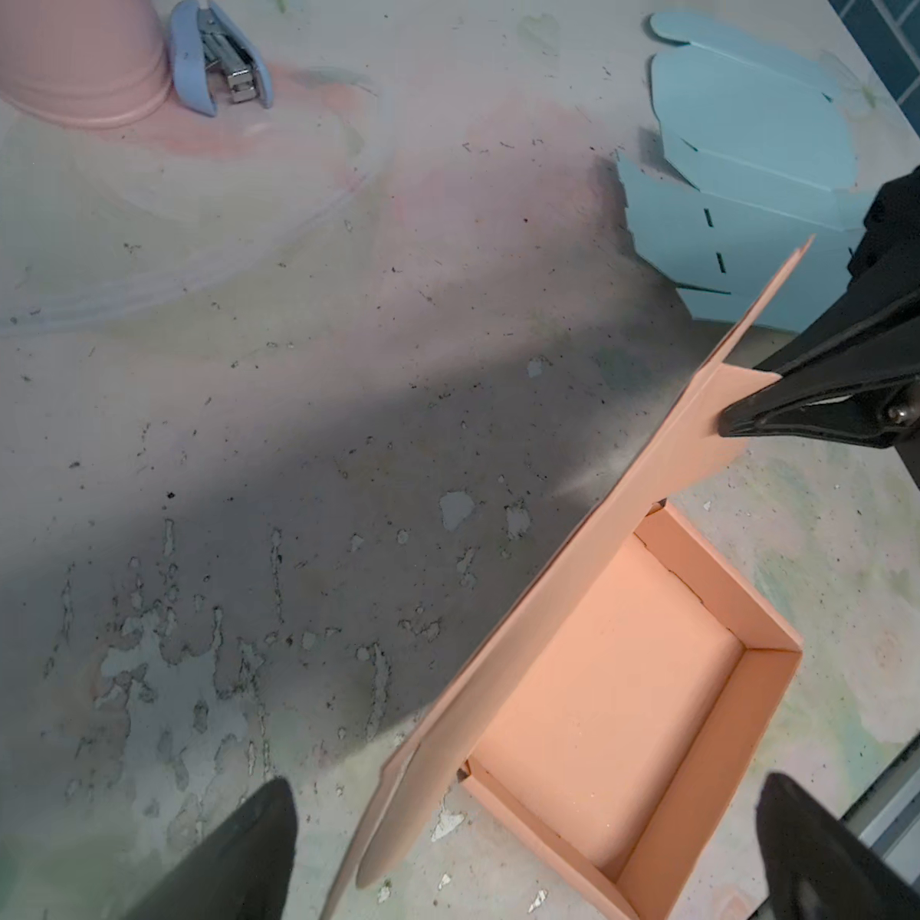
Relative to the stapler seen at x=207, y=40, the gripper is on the right.
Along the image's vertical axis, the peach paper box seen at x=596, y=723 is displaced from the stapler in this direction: down.
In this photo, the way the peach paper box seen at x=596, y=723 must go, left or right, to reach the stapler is left.
